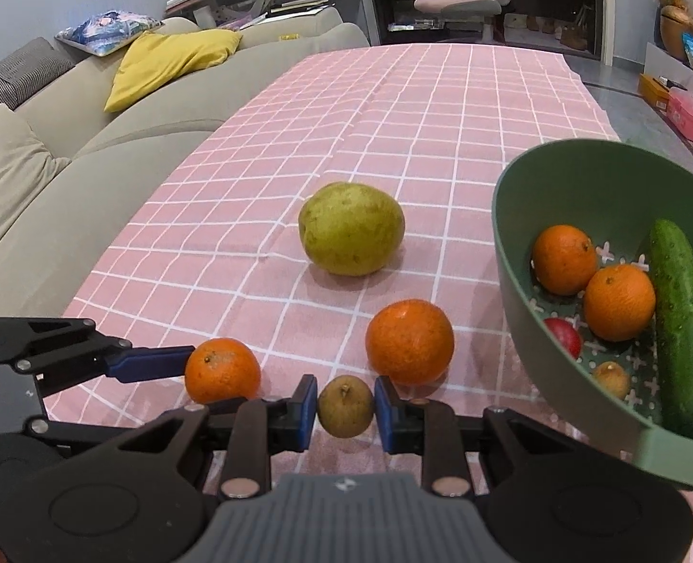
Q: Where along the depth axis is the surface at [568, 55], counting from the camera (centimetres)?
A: approximately 184.9 centimetres
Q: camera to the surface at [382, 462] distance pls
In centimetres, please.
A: approximately 16.4 centimetres
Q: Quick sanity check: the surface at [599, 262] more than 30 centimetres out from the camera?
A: no
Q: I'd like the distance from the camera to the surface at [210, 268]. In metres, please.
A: approximately 0.285 metres
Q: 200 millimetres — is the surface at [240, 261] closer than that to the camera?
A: no
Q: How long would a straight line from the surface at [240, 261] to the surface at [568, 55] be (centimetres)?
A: approximately 283.0 centimetres
